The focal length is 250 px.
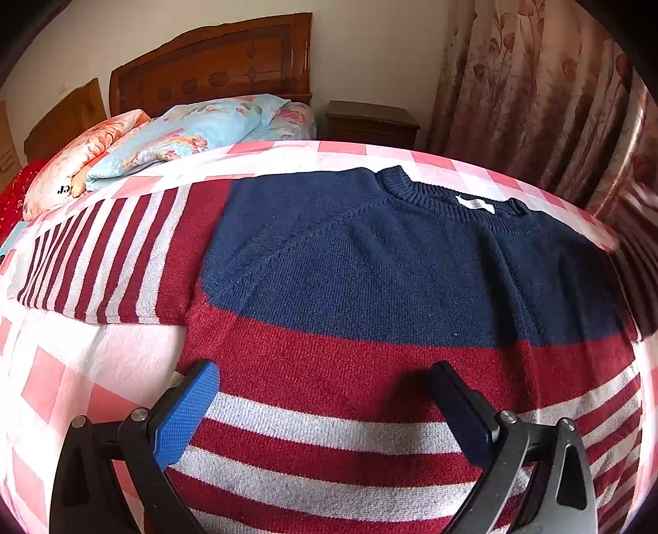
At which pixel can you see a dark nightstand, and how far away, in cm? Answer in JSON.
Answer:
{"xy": [370, 123], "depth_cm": 104.1}

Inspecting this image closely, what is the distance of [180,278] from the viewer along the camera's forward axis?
0.476 feet

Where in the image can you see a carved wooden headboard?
(214,61)

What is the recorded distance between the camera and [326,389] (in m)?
0.107

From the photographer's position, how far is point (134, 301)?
5.22 inches

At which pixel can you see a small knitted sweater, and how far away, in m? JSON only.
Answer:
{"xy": [370, 287], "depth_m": 0.141}

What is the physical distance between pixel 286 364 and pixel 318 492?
0.199ft

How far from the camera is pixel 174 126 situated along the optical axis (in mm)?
606

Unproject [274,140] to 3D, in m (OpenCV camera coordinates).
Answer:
(-0.175, -0.516, 0.772)

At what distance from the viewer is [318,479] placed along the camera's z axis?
3.18 inches

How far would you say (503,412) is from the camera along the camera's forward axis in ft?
0.207

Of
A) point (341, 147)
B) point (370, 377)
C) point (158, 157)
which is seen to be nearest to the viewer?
point (370, 377)

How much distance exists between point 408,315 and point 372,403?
52mm

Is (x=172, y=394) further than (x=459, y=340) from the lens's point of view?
No

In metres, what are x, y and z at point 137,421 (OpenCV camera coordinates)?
(-0.061, 0.044, 0.057)

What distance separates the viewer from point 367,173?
217 mm

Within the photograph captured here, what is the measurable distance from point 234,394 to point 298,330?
0.045 metres

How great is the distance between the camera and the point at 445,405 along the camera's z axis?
8.7cm

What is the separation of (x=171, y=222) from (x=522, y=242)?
0.306m

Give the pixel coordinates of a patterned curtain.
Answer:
[534, 90]

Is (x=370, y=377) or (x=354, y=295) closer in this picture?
(x=370, y=377)
